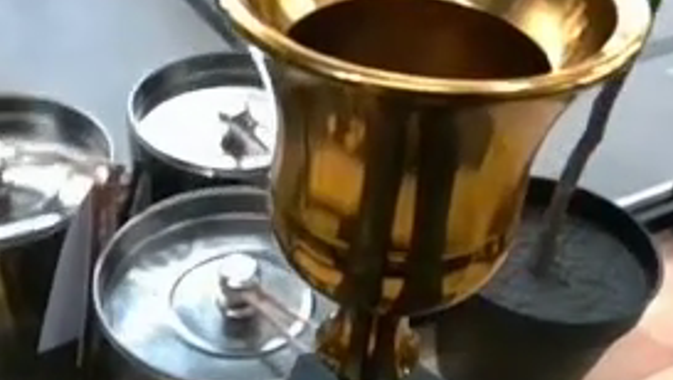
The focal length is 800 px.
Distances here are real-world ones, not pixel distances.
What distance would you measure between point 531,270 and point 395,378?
15.91 inches

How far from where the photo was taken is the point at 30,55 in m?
2.260

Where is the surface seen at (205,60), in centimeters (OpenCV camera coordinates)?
(-5.0, -4.9, 30.6)

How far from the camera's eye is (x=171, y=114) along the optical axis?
0.278 meters

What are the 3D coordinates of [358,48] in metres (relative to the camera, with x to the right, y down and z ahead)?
(0.002, -0.017, 0.099)

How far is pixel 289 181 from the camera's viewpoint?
0.083 metres

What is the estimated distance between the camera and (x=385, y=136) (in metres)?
0.073

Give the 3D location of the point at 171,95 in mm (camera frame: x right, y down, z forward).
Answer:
(-60, -34, 288)

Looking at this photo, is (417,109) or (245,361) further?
(245,361)

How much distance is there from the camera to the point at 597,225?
52.9 cm

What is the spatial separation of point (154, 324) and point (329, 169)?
0.137 metres

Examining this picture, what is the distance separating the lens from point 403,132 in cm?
7.2

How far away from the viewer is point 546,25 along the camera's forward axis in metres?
0.093

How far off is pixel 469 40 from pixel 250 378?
0.378 ft

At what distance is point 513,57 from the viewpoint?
0.095m

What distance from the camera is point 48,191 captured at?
0.238 m

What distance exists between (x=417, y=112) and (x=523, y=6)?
1.25 inches

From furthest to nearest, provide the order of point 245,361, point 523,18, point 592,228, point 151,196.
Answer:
point 592,228
point 151,196
point 245,361
point 523,18

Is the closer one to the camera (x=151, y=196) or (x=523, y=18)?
(x=523, y=18)

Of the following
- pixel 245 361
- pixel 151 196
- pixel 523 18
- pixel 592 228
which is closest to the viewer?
pixel 523 18

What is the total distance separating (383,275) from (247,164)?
18.4 cm

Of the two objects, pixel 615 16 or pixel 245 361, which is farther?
pixel 245 361

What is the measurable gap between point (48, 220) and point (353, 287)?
16.8 centimetres
